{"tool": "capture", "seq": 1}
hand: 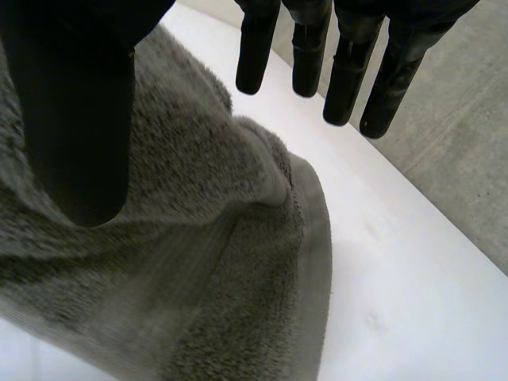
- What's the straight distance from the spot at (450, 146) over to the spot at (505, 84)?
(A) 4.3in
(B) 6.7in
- A
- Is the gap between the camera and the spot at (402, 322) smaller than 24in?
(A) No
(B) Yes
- B
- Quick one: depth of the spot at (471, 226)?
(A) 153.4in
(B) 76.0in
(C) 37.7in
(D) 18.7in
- D
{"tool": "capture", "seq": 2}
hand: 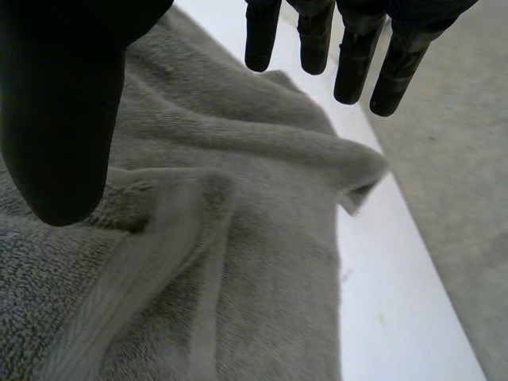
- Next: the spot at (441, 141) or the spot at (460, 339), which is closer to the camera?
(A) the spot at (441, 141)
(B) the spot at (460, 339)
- B
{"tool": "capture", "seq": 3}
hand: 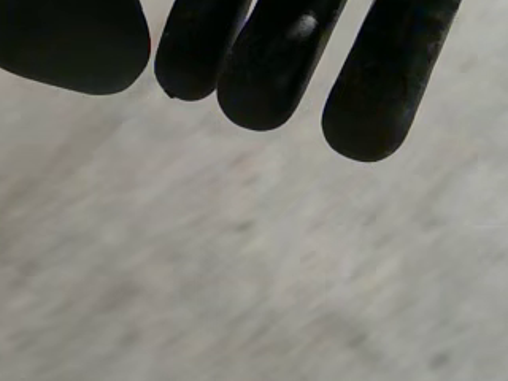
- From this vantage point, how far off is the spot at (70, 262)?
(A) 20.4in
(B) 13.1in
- A
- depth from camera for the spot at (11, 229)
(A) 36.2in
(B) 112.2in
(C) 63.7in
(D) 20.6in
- D
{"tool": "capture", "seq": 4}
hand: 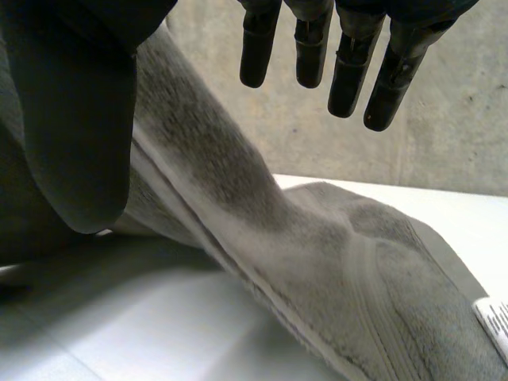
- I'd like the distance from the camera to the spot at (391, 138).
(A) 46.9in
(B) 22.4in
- B
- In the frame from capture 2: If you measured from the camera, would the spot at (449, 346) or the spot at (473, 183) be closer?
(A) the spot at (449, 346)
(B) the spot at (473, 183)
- A
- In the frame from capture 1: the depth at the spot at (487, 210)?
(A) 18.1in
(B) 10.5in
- A
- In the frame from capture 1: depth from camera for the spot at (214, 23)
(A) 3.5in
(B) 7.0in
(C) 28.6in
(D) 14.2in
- C
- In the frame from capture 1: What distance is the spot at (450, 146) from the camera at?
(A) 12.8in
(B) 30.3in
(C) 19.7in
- C
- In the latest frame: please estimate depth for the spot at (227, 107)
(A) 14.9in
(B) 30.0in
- B
